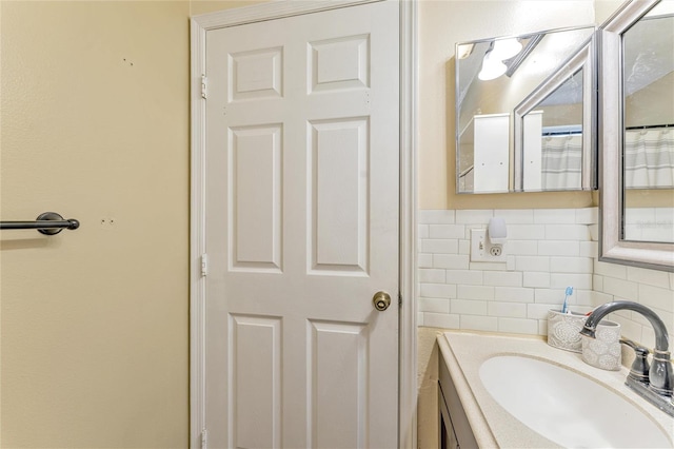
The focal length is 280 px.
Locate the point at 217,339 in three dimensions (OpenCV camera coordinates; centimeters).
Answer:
(-51, 49, 120)

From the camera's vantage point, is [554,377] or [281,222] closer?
[554,377]

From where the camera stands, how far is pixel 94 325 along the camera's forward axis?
2.76ft

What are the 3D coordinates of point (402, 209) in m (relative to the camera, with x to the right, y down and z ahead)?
(0.24, -0.06, 1.04)

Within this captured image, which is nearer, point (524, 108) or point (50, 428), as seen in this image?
point (50, 428)

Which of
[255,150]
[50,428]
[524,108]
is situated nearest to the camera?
[50,428]

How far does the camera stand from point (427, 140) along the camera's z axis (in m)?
1.06

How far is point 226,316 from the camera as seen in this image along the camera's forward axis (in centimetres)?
119

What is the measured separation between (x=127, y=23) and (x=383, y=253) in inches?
45.8

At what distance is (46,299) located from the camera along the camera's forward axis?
2.37 feet

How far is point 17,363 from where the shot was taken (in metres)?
0.67

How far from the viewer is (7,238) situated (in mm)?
651

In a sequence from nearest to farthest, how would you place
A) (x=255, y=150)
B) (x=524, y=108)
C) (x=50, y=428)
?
(x=50, y=428)
(x=524, y=108)
(x=255, y=150)

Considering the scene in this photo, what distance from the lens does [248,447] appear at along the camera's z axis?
1162mm

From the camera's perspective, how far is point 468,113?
3.31 ft

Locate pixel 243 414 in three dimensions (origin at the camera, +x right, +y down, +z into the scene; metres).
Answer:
(-0.38, 0.78, 1.16)

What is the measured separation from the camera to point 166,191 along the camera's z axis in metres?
1.10

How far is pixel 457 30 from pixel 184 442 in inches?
77.0

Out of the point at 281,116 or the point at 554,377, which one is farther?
the point at 281,116

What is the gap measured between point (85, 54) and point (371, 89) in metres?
0.88

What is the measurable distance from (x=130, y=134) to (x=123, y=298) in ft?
1.79

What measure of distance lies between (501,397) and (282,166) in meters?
1.04

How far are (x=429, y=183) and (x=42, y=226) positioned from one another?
3.67ft
